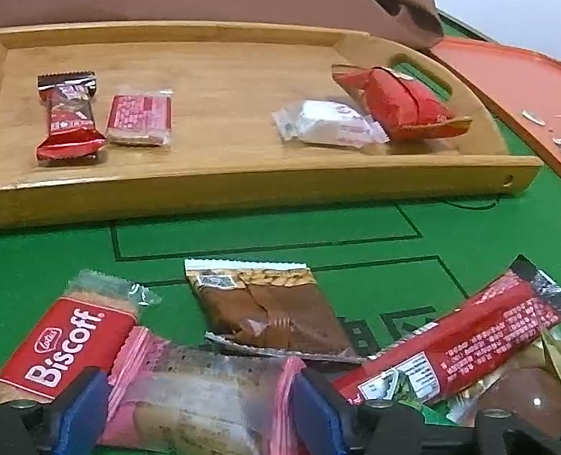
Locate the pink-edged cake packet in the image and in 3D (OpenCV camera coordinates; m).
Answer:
(202, 417), at (-0.022, 0.055, 0.147)

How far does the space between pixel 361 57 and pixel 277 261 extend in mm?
290

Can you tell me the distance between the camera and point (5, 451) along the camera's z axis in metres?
0.075

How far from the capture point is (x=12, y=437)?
0.264 feet

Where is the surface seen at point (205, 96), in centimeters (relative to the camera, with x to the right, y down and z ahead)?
(-4.9, -8.9, 35.4)

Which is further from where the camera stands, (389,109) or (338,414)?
(389,109)

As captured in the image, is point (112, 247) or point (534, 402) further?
point (112, 247)

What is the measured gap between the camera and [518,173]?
32.7cm

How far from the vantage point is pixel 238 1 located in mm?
490

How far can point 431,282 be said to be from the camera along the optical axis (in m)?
0.252

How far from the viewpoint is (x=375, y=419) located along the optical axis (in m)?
0.103

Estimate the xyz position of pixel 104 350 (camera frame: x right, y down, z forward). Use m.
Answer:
(-0.058, 0.041, 0.169)

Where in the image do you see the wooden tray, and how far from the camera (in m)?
[209,187], 0.250 m

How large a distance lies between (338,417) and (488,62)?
0.603m

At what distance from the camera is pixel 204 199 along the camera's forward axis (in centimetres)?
25.3

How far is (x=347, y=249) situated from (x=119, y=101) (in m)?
0.165

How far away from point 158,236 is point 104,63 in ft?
0.674

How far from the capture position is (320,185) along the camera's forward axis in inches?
10.82

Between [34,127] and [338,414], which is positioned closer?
[338,414]
